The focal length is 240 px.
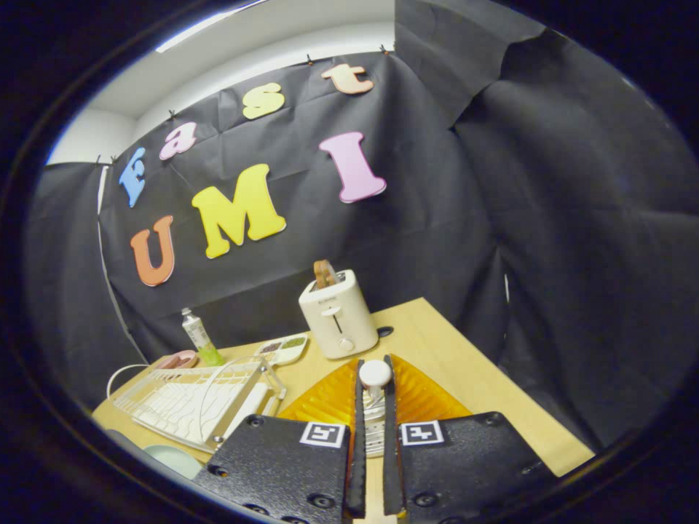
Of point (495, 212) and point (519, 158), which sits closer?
point (519, 158)

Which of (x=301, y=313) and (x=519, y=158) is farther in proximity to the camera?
(x=301, y=313)

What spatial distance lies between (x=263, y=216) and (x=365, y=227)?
343 millimetres

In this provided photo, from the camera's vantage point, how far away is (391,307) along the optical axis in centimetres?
68.2

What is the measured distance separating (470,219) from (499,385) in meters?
0.648

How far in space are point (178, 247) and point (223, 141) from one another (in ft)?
1.638

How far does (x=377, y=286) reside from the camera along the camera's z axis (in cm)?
75.4

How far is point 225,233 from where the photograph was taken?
74.0 cm

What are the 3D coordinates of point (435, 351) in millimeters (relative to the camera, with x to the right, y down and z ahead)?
(142, 176, 352)

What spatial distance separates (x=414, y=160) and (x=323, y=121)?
0.377 metres

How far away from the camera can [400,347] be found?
16.15 inches

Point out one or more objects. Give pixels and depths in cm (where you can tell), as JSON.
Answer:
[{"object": "white wire dish rack", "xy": [194, 404]}, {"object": "cream toaster", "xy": [338, 315], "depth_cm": 42.8}, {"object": "pink dish", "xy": [178, 359]}, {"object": "small white divided tray", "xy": [285, 348], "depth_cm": 56.2}, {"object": "light wooden table", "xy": [456, 364], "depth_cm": 29.5}, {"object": "white spoon", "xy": [375, 372]}]

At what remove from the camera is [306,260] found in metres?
0.747

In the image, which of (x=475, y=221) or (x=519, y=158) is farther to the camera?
(x=475, y=221)

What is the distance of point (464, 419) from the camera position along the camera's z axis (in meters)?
0.056

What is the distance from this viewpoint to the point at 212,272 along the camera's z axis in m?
0.743

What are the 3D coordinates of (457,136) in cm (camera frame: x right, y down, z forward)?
(37.3, -53.0, 66.3)

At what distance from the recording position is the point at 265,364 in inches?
13.82
